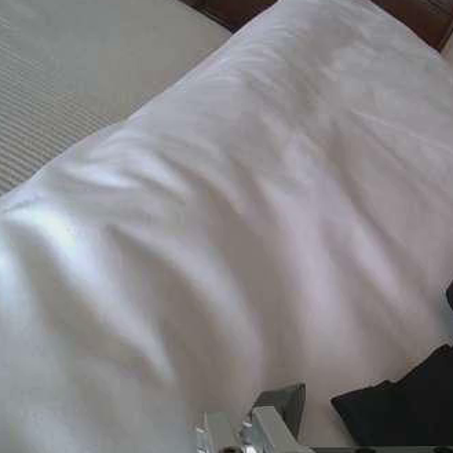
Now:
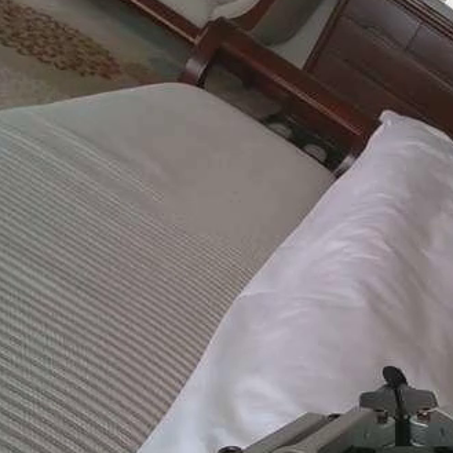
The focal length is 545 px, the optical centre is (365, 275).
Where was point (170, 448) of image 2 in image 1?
[14, 190]
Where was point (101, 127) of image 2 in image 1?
out of view
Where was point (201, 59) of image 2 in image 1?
out of view
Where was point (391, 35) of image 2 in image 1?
out of view
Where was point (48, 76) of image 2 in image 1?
out of view
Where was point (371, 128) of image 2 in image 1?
out of view
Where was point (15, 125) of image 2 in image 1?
out of view
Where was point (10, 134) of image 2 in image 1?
out of view
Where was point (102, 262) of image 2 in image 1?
out of view
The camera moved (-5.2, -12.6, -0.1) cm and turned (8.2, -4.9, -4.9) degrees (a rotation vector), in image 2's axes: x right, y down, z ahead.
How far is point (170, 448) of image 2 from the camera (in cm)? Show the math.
Match in image 1: (14, 190)
Lens distortion: too large to triangulate
Estimated depth ≈ 33.4 cm
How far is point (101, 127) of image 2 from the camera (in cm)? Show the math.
Match in image 1: out of view, so can't triangulate
Estimated depth ≈ 83.9 cm
